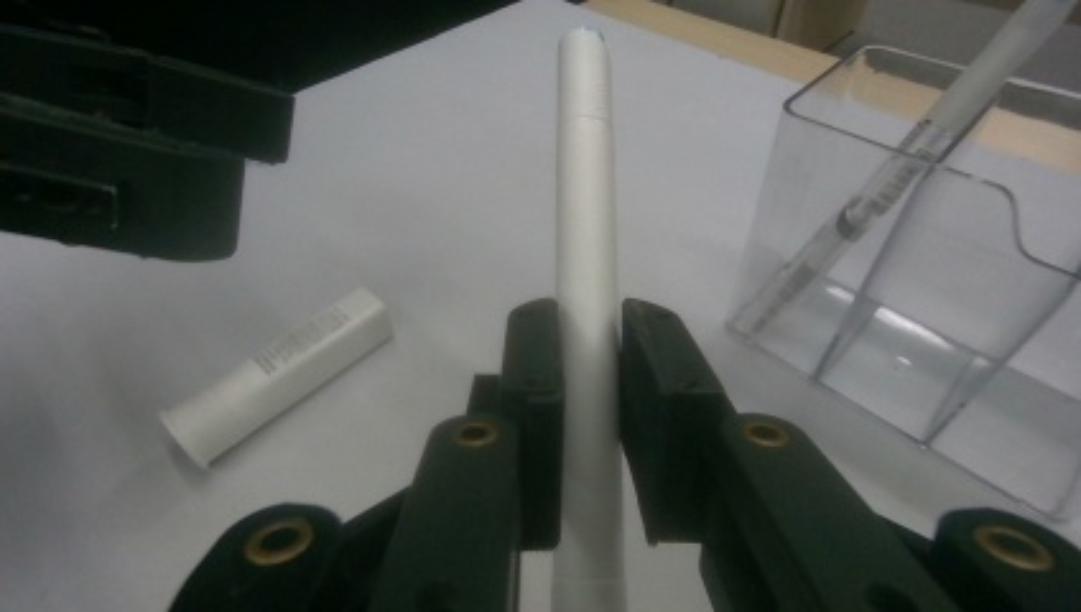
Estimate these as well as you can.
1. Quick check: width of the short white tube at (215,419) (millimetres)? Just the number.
23
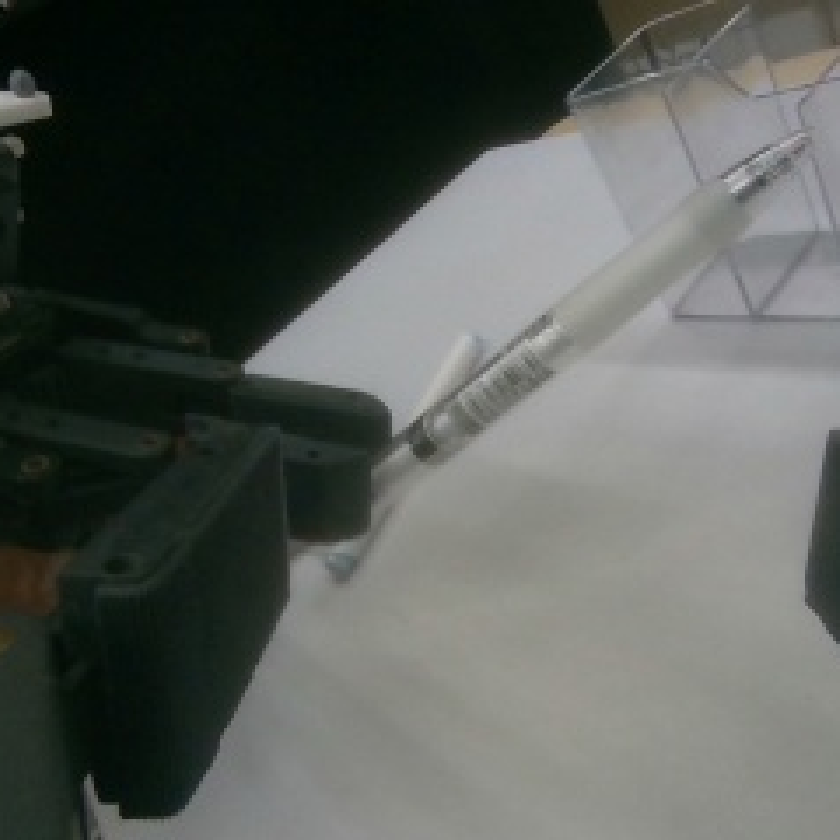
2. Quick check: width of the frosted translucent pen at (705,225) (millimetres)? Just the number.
11
